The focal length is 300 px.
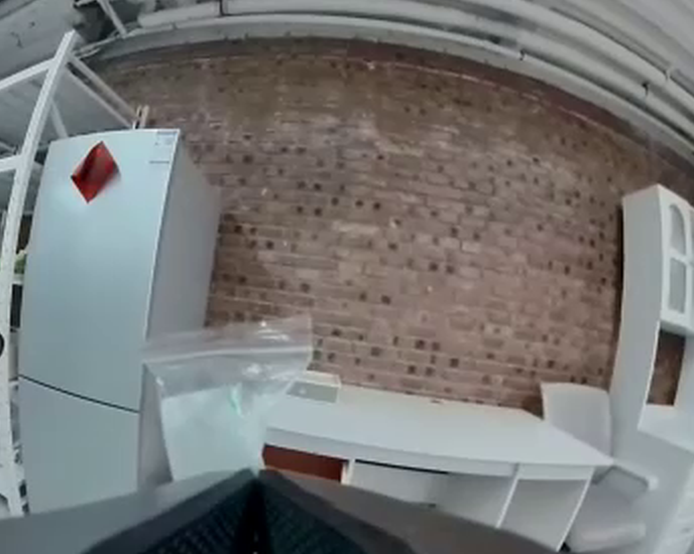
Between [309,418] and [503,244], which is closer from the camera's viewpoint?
[309,418]

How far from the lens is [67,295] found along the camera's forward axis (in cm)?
67.7

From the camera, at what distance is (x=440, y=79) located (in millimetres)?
1607

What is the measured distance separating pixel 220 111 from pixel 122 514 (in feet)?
5.876

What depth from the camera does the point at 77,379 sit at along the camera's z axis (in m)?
0.652

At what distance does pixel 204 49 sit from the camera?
1.513 meters

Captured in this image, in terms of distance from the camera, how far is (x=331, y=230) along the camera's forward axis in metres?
1.422

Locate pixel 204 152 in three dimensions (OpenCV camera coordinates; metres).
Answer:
(-0.688, -0.662, 1.415)

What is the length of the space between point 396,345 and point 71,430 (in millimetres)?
1327

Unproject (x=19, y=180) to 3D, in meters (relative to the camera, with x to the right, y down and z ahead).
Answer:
(-1.066, -0.390, 0.656)

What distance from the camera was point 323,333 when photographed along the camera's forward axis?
4.467 ft

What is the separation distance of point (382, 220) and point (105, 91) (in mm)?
1429

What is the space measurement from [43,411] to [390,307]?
1439 mm

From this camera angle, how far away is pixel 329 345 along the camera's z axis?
1.358 m

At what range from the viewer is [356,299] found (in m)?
1.396

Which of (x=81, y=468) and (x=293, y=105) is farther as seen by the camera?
(x=293, y=105)

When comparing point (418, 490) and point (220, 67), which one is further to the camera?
point (220, 67)

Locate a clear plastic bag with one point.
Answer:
(216, 389)
